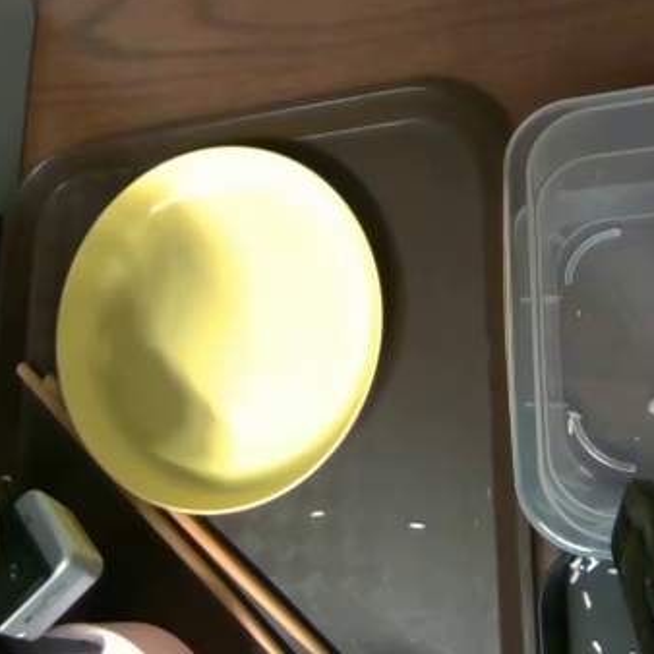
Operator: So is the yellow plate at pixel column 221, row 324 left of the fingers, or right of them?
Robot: left
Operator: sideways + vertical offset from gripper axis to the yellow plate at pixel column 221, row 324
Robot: 41 mm to the left; 78 mm down
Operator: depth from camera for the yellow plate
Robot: 334 mm
